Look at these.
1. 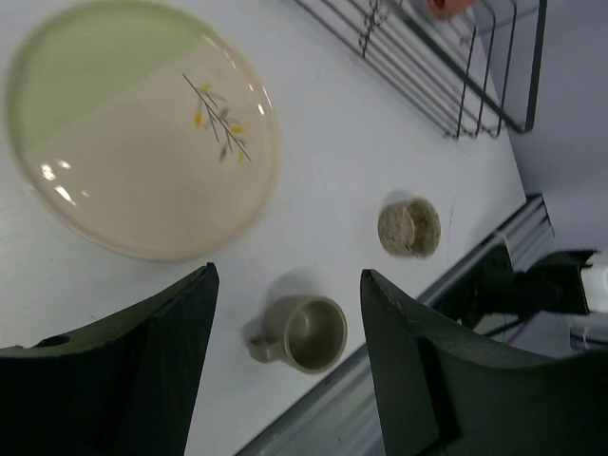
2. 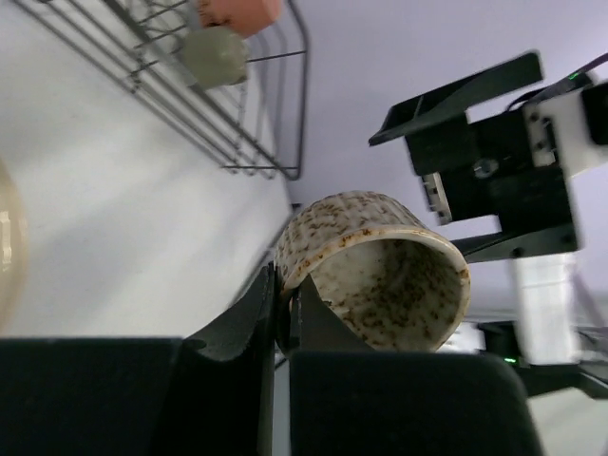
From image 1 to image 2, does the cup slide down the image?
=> no
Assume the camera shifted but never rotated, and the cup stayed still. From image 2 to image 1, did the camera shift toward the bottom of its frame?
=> no
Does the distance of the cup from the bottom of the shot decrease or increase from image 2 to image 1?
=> decrease
